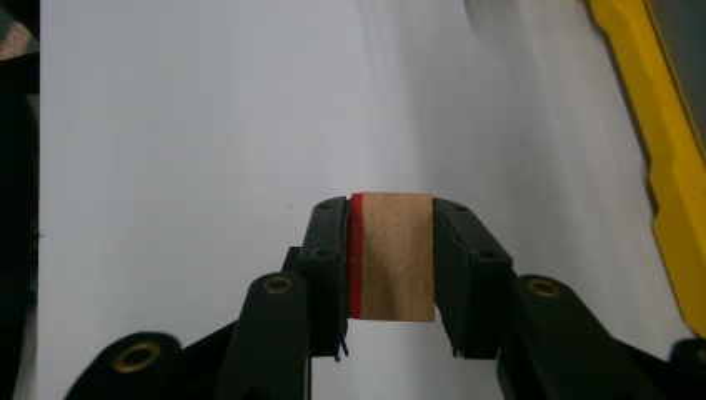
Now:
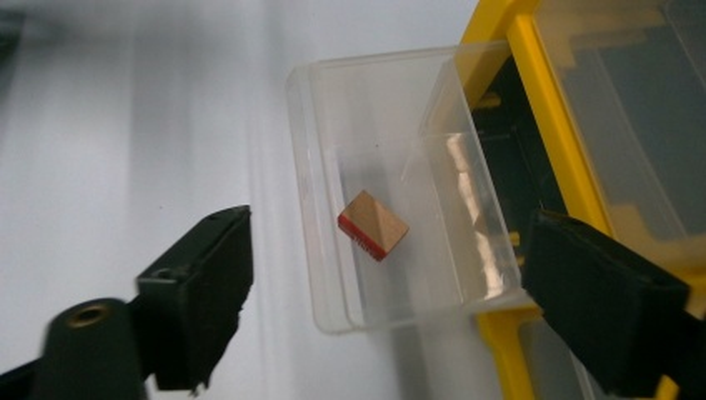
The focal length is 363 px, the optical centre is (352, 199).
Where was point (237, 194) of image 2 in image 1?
out of view
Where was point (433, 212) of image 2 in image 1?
out of view
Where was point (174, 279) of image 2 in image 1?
on the gripper
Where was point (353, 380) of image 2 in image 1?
[462, 70]
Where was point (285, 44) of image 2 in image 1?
out of view
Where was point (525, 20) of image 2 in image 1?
out of view
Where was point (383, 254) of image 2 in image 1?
out of view
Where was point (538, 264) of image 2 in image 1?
on the gripper
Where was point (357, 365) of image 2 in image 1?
[464, 57]
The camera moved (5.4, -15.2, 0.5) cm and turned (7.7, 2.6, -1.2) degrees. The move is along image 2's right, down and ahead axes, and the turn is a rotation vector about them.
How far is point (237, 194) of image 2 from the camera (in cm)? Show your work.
Match in image 1: out of view, so can't triangulate
Estimated depth: about 24.9 cm
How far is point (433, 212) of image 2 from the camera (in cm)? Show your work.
Match in image 1: out of view, so can't triangulate
Estimated depth: about 25.1 cm
